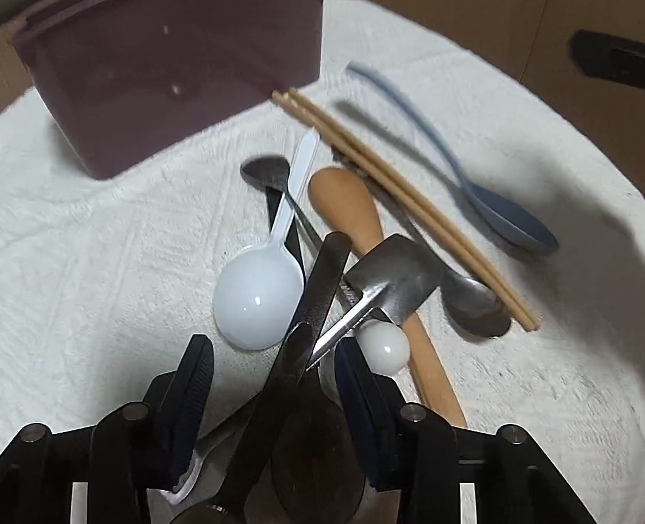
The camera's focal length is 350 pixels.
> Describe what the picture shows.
A black two-fingered gripper is above a pile of spoons and other utensils, with a pair of sticks lying across it and a dark purplish-brown container nearby.
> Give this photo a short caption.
Pile of assorted spoons and utensils
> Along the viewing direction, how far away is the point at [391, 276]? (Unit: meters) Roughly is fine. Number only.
0.15
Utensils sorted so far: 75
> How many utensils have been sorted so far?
So far, 75 utensils have been sorted.
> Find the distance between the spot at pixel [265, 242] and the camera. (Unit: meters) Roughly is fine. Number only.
0.16
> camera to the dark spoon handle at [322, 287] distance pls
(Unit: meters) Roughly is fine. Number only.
0.14
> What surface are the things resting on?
A white textured cloth
